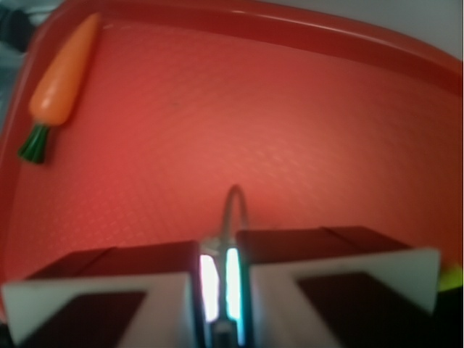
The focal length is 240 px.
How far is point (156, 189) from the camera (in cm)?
16.9
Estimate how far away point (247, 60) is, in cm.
16.2
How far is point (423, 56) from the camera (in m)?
0.13
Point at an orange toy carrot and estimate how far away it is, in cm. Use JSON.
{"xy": [61, 80], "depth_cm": 16.8}
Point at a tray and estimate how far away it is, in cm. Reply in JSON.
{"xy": [254, 123], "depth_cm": 15.9}
